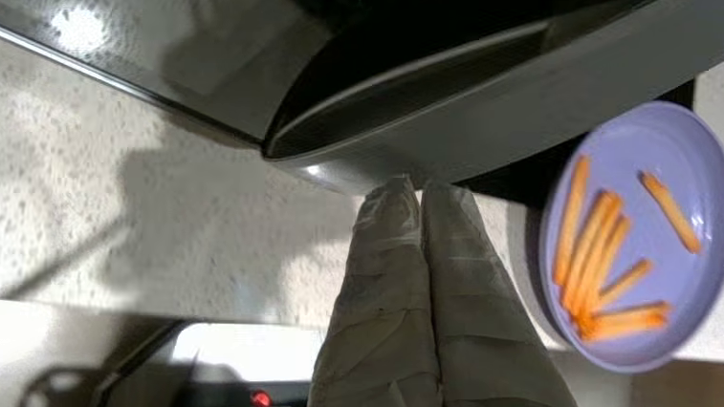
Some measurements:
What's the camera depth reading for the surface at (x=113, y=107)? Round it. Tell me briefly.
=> Depth: 33 centimetres.
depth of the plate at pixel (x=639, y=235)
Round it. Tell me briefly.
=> The camera is 49 centimetres from the plate at pixel (x=639, y=235).
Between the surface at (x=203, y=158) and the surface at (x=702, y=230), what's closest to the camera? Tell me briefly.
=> The surface at (x=203, y=158) is in front.
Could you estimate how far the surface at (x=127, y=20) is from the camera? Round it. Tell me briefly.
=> Maybe 33 centimetres.
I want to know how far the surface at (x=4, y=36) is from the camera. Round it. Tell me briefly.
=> It's roughly 31 centimetres from the lens.
